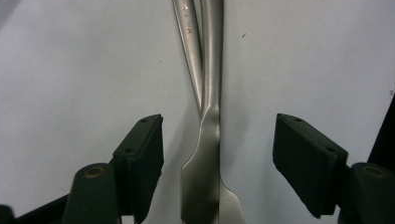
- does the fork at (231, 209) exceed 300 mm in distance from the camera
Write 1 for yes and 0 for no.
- 0
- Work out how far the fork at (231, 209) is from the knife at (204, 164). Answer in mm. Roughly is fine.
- ~34 mm
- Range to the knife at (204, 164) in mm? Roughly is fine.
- 115 mm or so.
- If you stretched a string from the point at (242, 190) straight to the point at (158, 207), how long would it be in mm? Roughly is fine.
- About 50 mm.
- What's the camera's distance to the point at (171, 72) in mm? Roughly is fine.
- Roughly 135 mm from the viewpoint.
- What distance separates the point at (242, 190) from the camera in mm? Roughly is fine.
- Maybe 128 mm.
